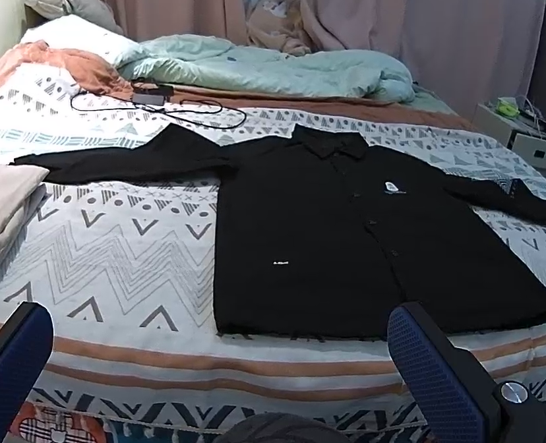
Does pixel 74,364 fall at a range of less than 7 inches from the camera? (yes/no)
no
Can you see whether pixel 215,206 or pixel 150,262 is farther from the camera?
pixel 215,206
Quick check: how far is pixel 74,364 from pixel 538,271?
28.3 inches
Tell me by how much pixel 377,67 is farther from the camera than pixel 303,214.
35.3 inches
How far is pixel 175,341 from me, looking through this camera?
15.6 inches
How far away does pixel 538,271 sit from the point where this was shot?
23.9 inches
